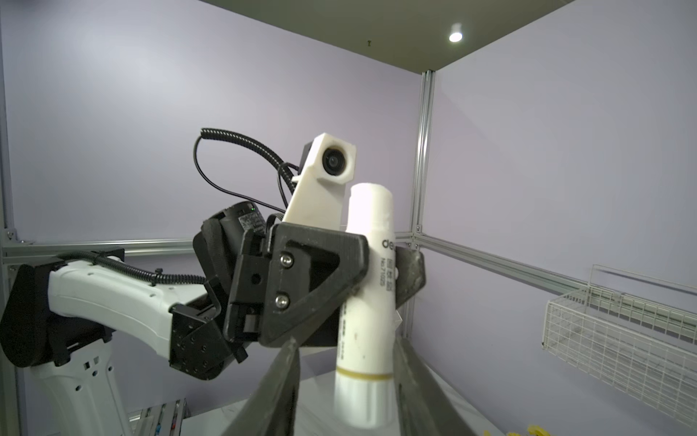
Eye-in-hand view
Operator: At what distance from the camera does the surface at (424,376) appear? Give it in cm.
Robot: About 7.3 centimeters.
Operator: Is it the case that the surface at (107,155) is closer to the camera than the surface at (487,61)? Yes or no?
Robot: Yes.
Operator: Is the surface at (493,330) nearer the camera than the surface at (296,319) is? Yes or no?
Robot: No.
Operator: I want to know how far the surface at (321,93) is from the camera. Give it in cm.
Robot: About 72.2 centimeters.
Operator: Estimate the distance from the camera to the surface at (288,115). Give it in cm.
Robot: About 68.8 centimeters.
